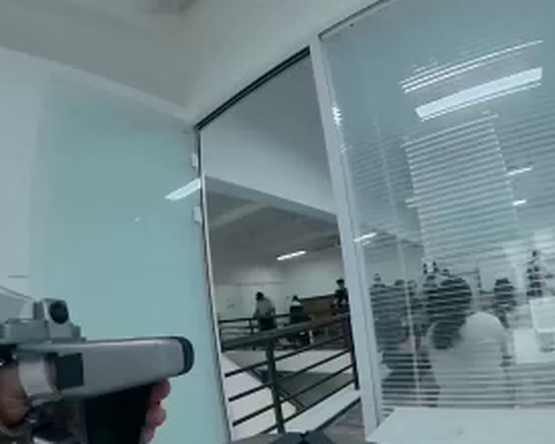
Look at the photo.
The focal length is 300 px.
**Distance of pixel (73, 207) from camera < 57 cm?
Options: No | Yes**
No

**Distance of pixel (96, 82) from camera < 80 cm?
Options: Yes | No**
No

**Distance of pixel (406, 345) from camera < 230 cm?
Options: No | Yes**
Yes

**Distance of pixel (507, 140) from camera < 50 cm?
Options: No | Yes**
No

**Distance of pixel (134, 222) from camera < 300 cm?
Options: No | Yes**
Yes

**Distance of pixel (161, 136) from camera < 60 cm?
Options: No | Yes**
No

